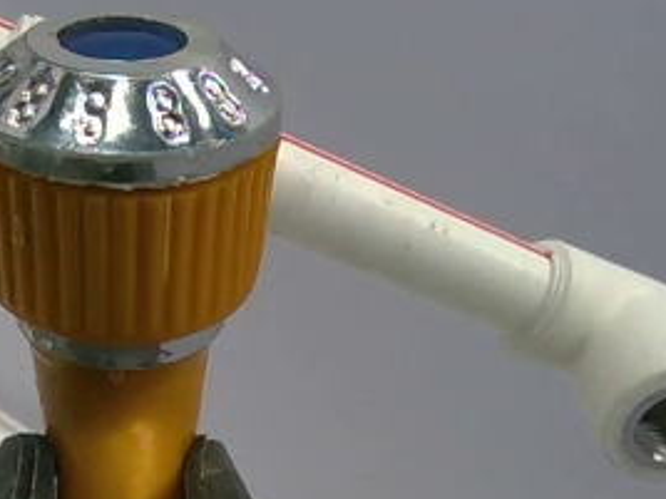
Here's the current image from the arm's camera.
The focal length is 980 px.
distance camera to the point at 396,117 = 0.594 m
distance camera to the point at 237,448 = 0.686 m
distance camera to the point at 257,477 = 0.690 m
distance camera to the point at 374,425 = 0.659 m
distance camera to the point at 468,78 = 0.579 m
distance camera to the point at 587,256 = 0.276 m
